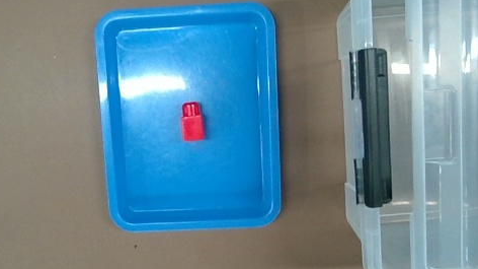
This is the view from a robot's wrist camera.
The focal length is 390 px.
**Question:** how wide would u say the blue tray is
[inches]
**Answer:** 10.3 inches

